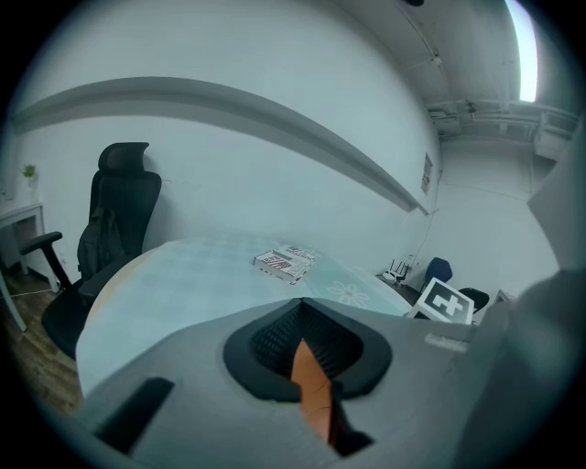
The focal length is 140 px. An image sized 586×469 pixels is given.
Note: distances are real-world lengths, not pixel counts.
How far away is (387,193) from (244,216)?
150.4cm

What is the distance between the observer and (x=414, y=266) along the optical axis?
6.816 feet

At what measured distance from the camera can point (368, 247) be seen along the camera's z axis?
1.45 metres

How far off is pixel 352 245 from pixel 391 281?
0.94 meters

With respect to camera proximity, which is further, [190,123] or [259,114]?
[259,114]

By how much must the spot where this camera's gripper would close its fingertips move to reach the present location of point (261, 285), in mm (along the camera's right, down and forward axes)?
(-109, 104, 286)

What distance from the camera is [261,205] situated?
82.3 centimetres

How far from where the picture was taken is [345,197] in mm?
1097

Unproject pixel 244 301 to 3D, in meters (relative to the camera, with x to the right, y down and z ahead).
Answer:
(-0.125, 0.172, 0.314)

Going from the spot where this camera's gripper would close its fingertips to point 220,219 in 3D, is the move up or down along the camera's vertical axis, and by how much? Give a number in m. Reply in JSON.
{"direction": "up", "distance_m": 0.134}

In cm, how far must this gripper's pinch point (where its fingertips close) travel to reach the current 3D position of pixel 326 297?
35.0

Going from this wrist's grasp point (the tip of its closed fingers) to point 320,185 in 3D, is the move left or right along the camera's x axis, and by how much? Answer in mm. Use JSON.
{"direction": "right", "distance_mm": 173}

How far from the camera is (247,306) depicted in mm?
303

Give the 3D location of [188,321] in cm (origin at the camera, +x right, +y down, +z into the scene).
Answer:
(-21.2, 17.6, 20.5)

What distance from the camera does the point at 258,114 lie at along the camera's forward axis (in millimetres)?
650

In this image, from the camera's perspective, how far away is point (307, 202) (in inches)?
37.67

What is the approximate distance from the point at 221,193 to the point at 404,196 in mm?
2029

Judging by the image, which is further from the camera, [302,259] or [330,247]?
[330,247]

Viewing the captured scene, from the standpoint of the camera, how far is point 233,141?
64.8cm

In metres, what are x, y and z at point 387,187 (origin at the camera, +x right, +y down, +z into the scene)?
(1.035, -0.514, 1.333)

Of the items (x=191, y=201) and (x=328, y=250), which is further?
(x=328, y=250)

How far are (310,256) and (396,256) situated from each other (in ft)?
6.74

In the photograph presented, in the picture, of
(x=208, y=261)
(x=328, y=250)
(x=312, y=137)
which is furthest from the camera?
(x=328, y=250)

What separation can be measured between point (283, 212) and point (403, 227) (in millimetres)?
1908

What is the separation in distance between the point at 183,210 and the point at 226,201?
0.812 ft

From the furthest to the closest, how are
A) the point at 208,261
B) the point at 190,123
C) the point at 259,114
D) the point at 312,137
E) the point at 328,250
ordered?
the point at 328,250, the point at 312,137, the point at 259,114, the point at 190,123, the point at 208,261

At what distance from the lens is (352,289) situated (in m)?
0.49
